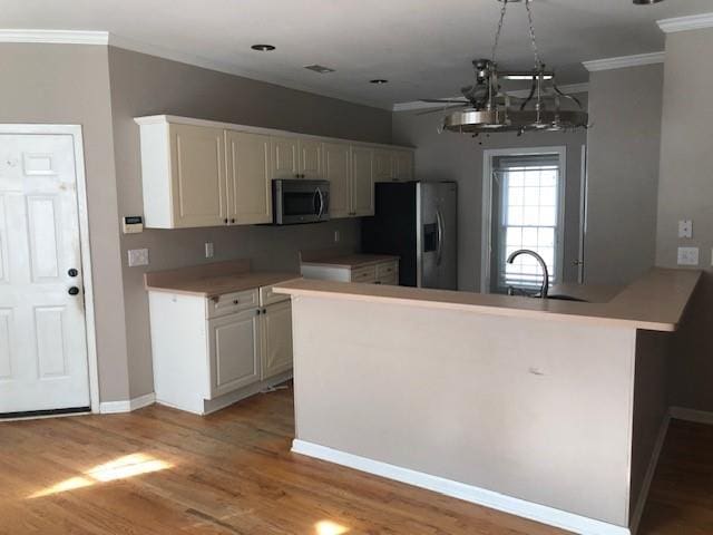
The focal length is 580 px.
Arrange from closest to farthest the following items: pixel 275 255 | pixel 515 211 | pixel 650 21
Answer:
1. pixel 650 21
2. pixel 275 255
3. pixel 515 211

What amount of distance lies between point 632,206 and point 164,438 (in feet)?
12.9

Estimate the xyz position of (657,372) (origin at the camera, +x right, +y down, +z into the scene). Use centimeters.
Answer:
(165, 58, 318)

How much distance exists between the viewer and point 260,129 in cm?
469

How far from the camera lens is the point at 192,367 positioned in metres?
4.17

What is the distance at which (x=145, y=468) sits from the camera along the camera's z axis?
10.9 ft

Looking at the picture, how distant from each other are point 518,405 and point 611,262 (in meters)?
2.62

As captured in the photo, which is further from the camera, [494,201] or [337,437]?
[494,201]

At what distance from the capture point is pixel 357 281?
5543 mm

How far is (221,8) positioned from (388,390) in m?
2.37

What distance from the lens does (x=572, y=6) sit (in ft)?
11.2

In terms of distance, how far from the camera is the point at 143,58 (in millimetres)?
4180

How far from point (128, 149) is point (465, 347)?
2.79m

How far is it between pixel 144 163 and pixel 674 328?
11.5 feet

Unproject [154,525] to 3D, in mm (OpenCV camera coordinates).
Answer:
(-953, 1216, 2736)

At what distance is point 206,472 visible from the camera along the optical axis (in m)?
3.28

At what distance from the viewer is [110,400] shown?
4.20 m

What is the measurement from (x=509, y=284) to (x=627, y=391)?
4.20 meters

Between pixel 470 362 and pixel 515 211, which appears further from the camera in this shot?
pixel 515 211

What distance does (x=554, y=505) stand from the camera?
2674 mm

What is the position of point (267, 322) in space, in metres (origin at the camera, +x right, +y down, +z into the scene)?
(-0.70, 0.43, 4.57)

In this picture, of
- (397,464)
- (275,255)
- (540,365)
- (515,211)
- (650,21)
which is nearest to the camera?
(540,365)

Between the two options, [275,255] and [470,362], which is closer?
[470,362]
